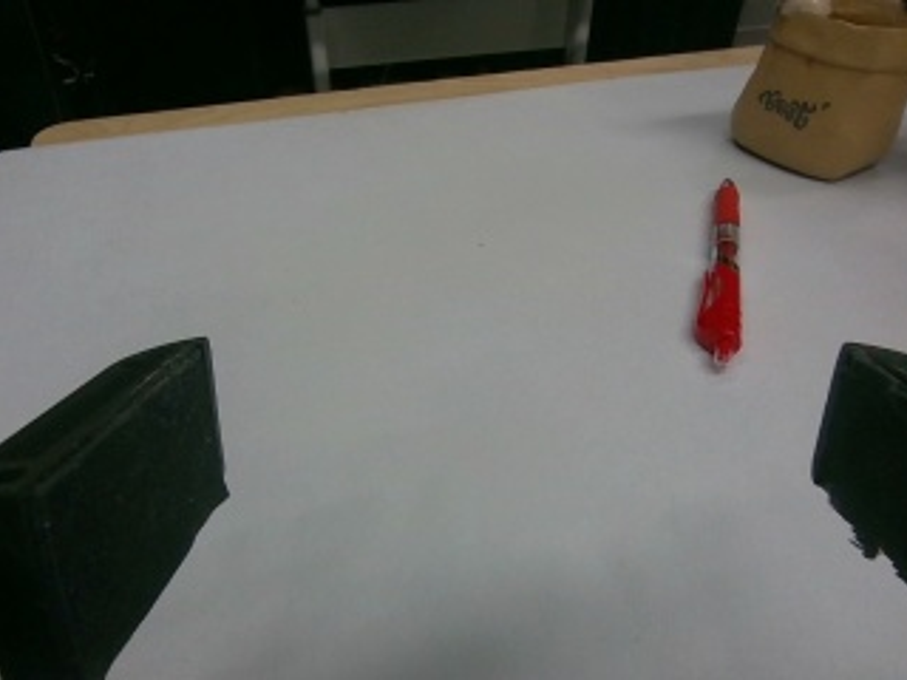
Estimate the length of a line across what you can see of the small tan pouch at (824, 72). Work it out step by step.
Actual size ≈ 7.6 cm
Edges: (766, 45), (902, 109)
Apparent size = √((902 - 766)² + (109 - 45)²) = 150 px
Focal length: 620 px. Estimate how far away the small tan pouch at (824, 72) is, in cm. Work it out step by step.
Distance = focal length · actual size / apparent size = 620 · 7.6 / 150 = 31.4 cm
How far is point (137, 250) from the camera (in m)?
0.277
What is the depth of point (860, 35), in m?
0.294
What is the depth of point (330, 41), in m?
1.616
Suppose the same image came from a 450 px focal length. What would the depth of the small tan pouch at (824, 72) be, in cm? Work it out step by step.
Distance = focal length · actual size / apparent size = 450 · 7.6 / 150 = 22.8 cm
